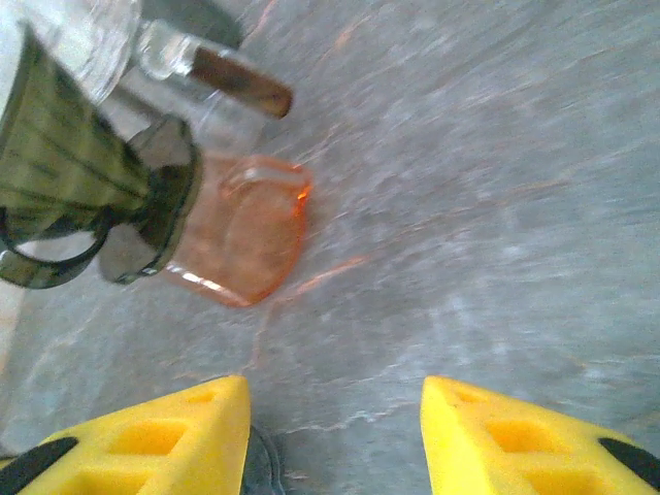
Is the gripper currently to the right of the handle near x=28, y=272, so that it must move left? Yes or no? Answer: yes
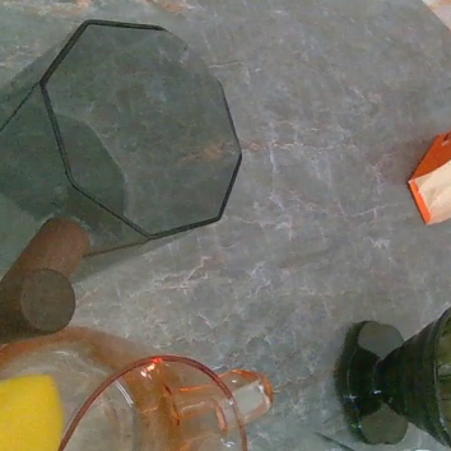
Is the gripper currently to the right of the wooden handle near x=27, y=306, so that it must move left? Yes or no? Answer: yes
